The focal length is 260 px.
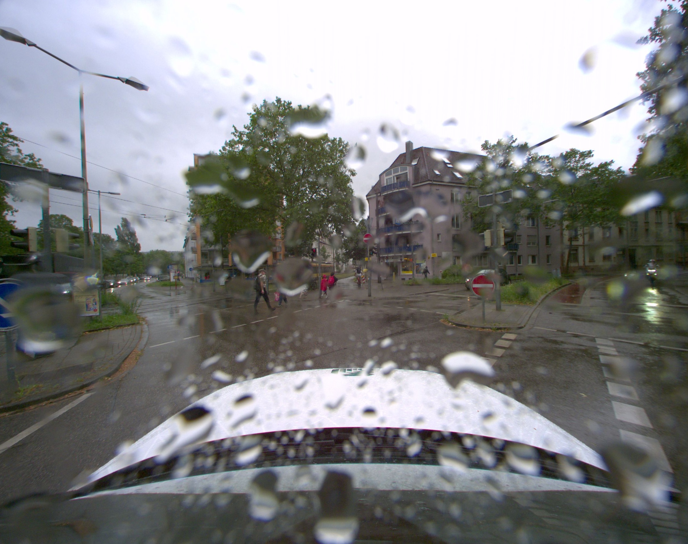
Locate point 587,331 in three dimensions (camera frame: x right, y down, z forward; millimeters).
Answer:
(5565, 1407, 6005)

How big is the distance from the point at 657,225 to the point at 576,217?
1267 inches

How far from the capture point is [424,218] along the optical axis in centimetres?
3220

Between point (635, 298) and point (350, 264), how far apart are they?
13.0 m

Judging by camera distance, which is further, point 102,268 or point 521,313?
point 521,313

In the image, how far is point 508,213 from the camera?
29.1 m

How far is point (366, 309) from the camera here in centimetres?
988

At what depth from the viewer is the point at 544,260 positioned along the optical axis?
37.9 m

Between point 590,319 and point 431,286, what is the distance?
14.2 feet

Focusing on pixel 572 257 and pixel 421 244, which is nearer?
pixel 421 244

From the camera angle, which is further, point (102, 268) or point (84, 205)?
point (84, 205)

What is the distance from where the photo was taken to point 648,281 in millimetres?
19656

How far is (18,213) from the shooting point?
22143 millimetres

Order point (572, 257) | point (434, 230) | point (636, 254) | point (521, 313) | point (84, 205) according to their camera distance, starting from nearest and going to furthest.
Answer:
point (521, 313)
point (84, 205)
point (434, 230)
point (572, 257)
point (636, 254)

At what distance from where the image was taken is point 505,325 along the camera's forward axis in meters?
6.69

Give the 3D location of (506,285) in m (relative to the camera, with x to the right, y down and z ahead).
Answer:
(4.17, 0.38, 6.83)

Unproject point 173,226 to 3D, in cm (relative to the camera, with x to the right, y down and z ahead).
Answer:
(-2214, -547, 3256)

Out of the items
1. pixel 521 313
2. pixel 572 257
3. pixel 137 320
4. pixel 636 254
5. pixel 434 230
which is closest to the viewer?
pixel 521 313

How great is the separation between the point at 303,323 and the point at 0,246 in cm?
3047

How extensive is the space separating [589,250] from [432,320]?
4919 cm

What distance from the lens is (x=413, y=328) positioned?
24.8ft

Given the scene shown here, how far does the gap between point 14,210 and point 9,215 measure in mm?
1623

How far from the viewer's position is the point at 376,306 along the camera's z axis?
35.1ft
